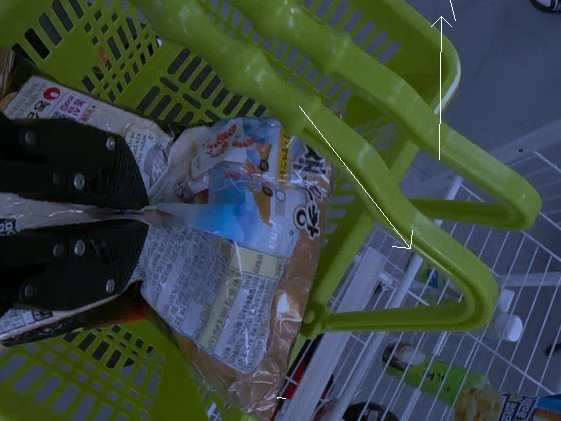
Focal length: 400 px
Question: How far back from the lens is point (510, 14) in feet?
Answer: 5.4 feet

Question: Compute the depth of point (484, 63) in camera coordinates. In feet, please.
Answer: 5.2 feet

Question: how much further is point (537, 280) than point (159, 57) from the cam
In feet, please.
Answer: 0.8 feet

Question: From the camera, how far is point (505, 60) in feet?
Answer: 5.2 feet

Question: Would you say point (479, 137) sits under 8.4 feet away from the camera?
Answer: yep

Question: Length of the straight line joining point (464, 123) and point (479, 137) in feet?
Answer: 0.3 feet

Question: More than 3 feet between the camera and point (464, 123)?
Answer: yep

